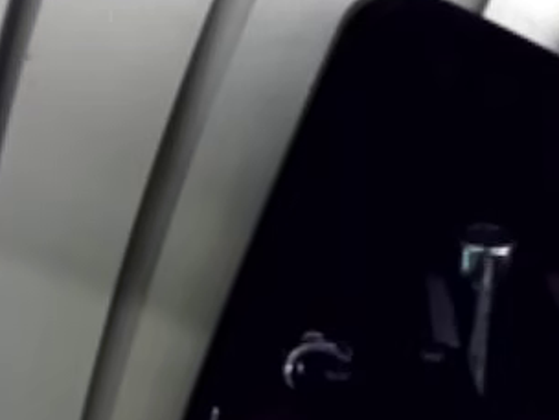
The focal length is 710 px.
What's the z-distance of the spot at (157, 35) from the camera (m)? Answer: 0.164 metres.
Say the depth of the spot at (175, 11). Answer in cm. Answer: 16.2 centimetres.
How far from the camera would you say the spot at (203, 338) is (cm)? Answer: 19.3 centimetres.
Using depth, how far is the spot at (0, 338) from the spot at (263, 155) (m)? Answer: 0.099 metres.
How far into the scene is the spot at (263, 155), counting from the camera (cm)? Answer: 17.3 centimetres.
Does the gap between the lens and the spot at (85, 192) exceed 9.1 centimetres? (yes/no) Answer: Yes.
